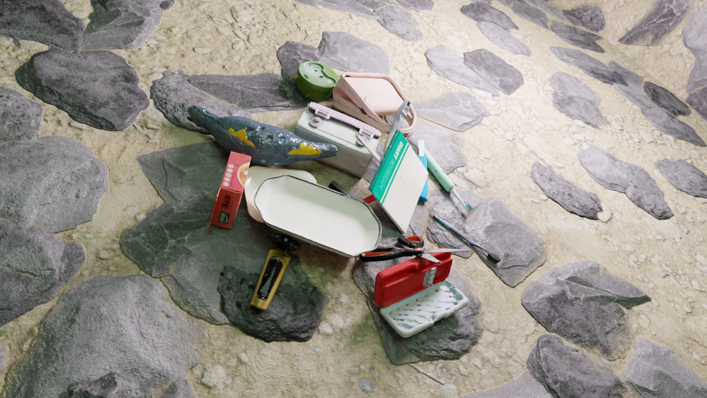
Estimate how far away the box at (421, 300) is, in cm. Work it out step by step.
Edge pixels: (373, 294), (452, 262)
Actual size across the line of sight ≈ 16.8 cm
Apparent size = √((452 − 373)² + (294 − 262)²) = 85 px
Focal length ≈ 510 px
Depth = focal length × actual size / apparent size = 510 × 16.8 / 85 = 100.8 cm
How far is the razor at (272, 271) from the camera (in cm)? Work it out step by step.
Edge pixels: (286, 235), (261, 310)
Actual size across the line of sight ≈ 14.6 cm
Apparent size = √((286 − 261)² + (310 − 235)²) = 79 px
Depth = focal length × actual size / apparent size = 510 × 14.6 / 79 = 94.3 cm
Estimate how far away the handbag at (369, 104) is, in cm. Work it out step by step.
Edge pixels: (336, 84), (416, 123)
Actual size across the line of sight ≈ 24.0 cm
Apparent size = √((416 − 336)² + (123 − 84)²) = 89 px
Depth = focal length × actual size / apparent size = 510 × 24.0 / 89 = 137.5 cm
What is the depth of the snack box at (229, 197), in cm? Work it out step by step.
Edge pixels: (242, 153), (220, 228)
Actual size across the line of sight ≈ 15.1 cm
Apparent size = √((242 − 220)² + (228 − 153)²) = 78 px
Depth = focal length × actual size / apparent size = 510 × 15.1 / 78 = 98.7 cm
